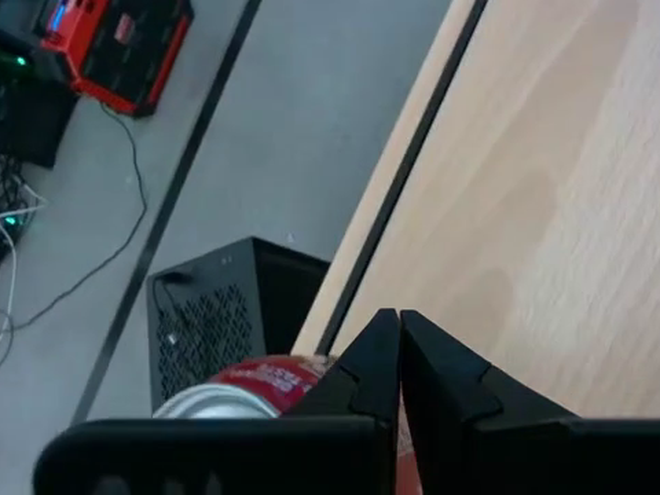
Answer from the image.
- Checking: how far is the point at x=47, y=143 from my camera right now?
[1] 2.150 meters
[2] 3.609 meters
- 1
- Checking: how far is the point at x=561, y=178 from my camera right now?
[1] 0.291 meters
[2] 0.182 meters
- 2
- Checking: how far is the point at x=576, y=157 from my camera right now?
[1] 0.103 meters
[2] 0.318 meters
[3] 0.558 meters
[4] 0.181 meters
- 4
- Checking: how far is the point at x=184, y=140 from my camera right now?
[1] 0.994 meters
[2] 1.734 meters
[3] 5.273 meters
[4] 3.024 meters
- 2
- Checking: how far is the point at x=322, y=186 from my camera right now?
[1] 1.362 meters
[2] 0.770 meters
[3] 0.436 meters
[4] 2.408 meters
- 1
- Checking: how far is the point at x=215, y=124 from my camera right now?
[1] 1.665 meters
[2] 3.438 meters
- 1
